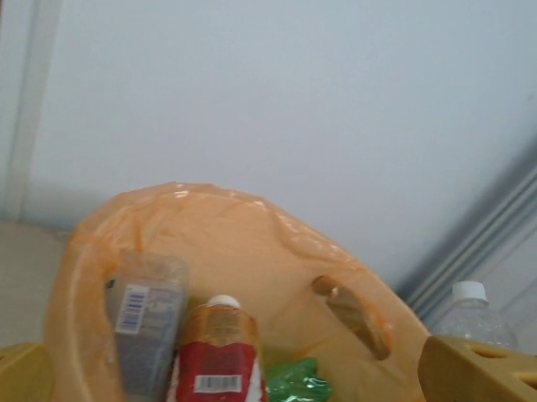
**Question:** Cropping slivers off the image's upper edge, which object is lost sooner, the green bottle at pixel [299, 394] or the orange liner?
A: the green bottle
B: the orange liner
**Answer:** B: the orange liner

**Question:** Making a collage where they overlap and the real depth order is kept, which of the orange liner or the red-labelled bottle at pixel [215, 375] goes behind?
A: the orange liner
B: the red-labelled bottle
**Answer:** A: the orange liner

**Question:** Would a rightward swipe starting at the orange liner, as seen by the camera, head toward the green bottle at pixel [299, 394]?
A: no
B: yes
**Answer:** B: yes

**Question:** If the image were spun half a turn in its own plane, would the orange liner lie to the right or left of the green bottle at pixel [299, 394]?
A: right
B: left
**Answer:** A: right

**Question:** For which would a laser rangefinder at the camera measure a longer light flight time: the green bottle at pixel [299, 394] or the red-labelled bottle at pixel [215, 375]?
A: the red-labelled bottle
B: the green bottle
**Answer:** B: the green bottle

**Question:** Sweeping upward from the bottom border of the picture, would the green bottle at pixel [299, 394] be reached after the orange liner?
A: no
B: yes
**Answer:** A: no

